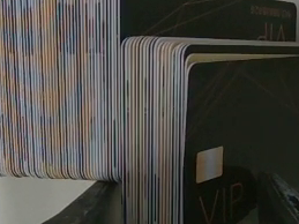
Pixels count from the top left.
Operator: What distance separates the spot at pixel column 142, row 94 from the camera in metres? Round it.
Robot: 0.13 m
Operator: Estimate the distance that separates the spot at pixel column 110, row 113 and the spot at pixel column 186, row 206. Use metres. Round it.
Robot: 0.03 m
Operator: So is the spot at pixel column 16, row 10 further from the camera than 0.2 m, would you say? True or false?
Robot: false
Operator: does the spot at pixel column 155, row 66 sit further than 0.3 m away from the lens
True or false?
Robot: false
Operator: Determine the distance from the spot at pixel column 232, row 179 to the spot at pixel column 142, row 94. Use metres. Round it.
Robot: 0.04 m
